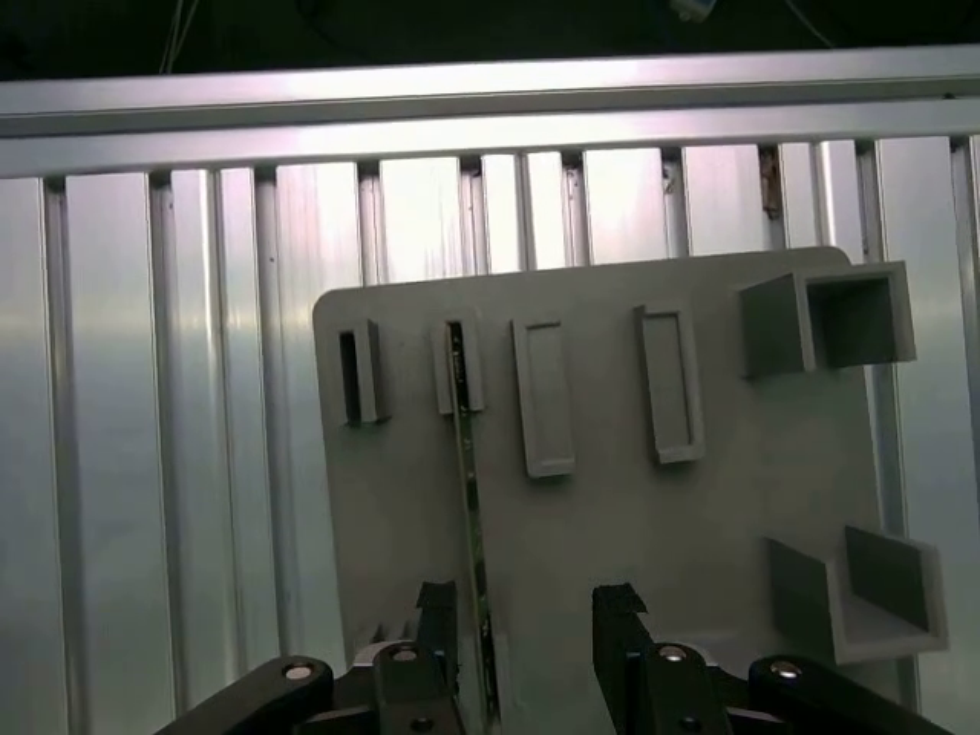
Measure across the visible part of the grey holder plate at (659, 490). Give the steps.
Real span ~ 20.6 cm
Edge pixels: (334, 524), (873, 474)
Span in the image = sqrt((873 - 334)**2 + (524 - 474)**2) = 541 px
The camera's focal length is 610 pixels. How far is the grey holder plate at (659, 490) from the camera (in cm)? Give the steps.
Depth = focal length * real span / span in the image = 610 * 20.6 / 541 = 23.2 cm
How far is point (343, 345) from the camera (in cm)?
20.6
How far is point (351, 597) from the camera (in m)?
0.22
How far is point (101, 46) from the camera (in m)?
1.06
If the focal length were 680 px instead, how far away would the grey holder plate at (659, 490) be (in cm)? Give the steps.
Depth = focal length * real span / span in the image = 680 * 20.6 / 541 = 25.9 cm
